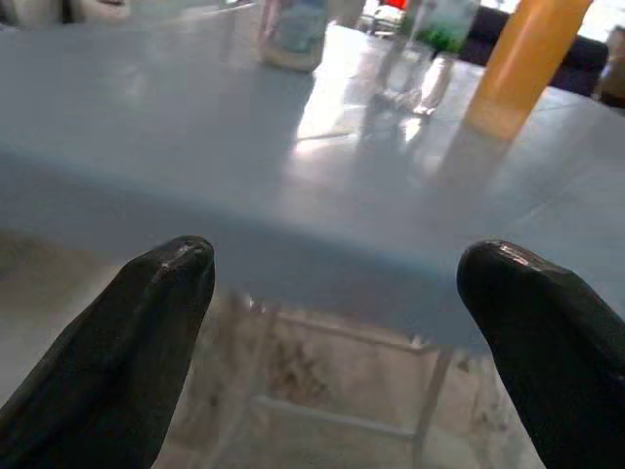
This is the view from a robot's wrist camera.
**Question:** How far is the spot at pixel (510, 390) from me, looking through this camera? Give it in centimeters. Digits only.
**Answer:** 8.3

**Question:** Work out which of the spot at pixel (186, 422) and the spot at pixel (211, 339) is closer to the camera.
**Answer:** spot at pixel (186, 422)

**Question:** Relative to the camera, is the spot at pixel (456, 40) farther off than the spot at pixel (519, 256)?
**Answer:** Yes.

**Question:** Can you estimate how far the spot at pixel (519, 256) is from the spot at pixel (456, 40)? Give it in centimeters. Digits only.
**Answer:** 30.1

**Question:** Would the spot at pixel (302, 430) be more than 44 centimeters from the camera in this shot?
**Answer:** Yes.

**Question:** Tell me the distance between the spot at pixel (302, 430) and the spot at pixel (186, 422). Give it in centimeters. Digits only.
**Answer:** 24.4

**Question:** what is distance of the spot at pixel (194, 440) to the camera
Give it in centimeters. Digits only.
**Answer:** 80.1

